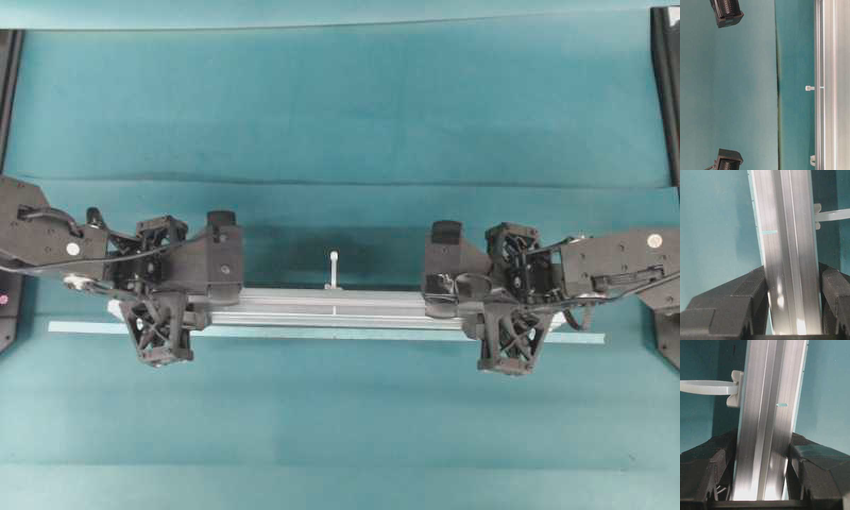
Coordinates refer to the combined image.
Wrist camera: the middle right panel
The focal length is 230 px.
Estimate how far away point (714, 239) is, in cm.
17.5
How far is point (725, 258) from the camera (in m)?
0.179
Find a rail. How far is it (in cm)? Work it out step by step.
Position in the image: (786, 241)
Edge pixels: (762, 254), (816, 249)
Span in the image = √((816 − 762)² + (254 − 249)²) = 54 px
True span ≈ 2.8 cm
Depth = focal length × true span ÷ span in the image = 230 × 2.8 ÷ 54 = 11.9 cm
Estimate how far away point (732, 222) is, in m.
0.170
